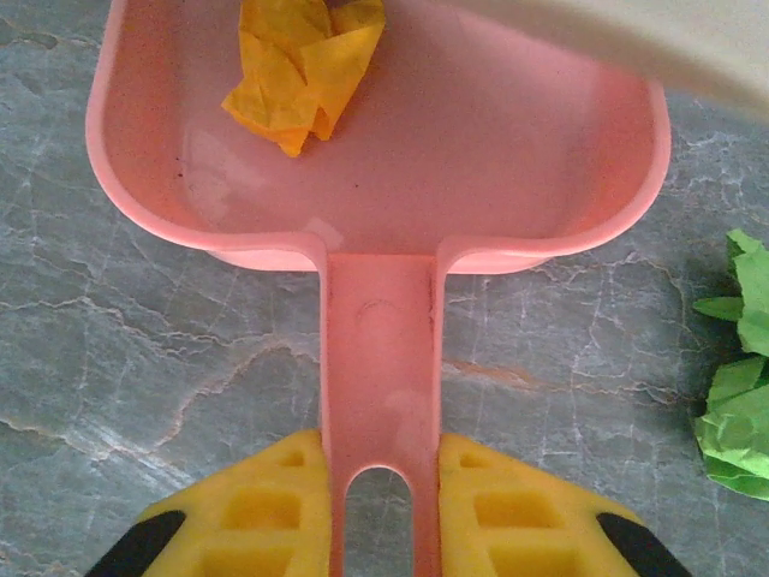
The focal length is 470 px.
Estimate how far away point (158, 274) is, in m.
0.132
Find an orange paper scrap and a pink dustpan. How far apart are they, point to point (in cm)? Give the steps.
Orange paper scrap: at (305, 53), depth ≈ 12.2 cm
Pink dustpan: at (489, 150), depth ≈ 14.1 cm
Gap in the image plane ≈ 5.6 cm
Depth gap = 14.1 - 12.2 = 1.9 cm
Total distance = √(gap in the image plane² + depth gap²) = √(5.6² + 1.9²) = 5.9 cm
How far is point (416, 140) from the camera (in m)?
0.142
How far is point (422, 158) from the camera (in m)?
0.141
